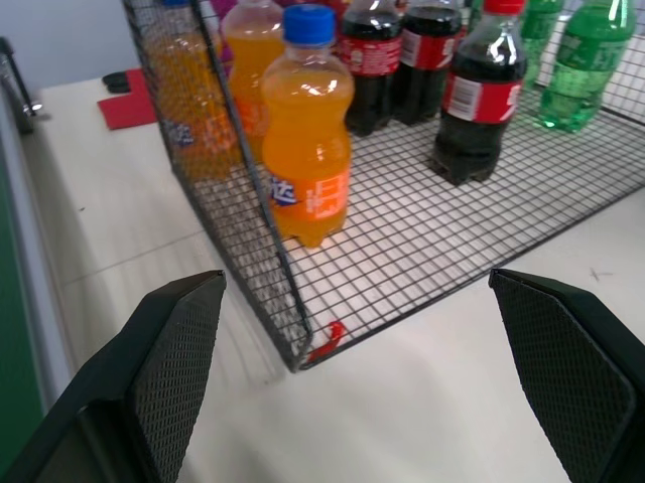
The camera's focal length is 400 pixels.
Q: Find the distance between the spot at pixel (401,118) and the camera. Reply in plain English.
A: The distance between the lens and the spot at pixel (401,118) is 43.5 cm.
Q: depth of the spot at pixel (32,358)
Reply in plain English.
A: The distance between the lens and the spot at pixel (32,358) is 15.4 cm.
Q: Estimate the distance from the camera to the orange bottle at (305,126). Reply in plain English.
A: The photo places the orange bottle at (305,126) at a depth of 23.6 cm.
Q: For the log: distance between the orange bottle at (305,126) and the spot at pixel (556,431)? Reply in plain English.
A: The distance of the orange bottle at (305,126) from the spot at pixel (556,431) is about 20.0 cm.
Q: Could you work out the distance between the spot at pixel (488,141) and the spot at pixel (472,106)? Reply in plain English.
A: The segment joining the spot at pixel (488,141) and the spot at pixel (472,106) has a length of 3.5 cm.
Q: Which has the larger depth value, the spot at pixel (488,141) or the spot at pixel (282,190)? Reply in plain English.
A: Of the two, the spot at pixel (488,141) and the spot at pixel (282,190), the farther is the spot at pixel (488,141).
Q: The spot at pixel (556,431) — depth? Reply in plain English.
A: Looking through the camera, the spot at pixel (556,431) is about 7.6 cm away.
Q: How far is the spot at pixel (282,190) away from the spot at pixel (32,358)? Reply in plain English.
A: The Euclidean distance from the spot at pixel (282,190) to the spot at pixel (32,358) measures 16.2 cm.
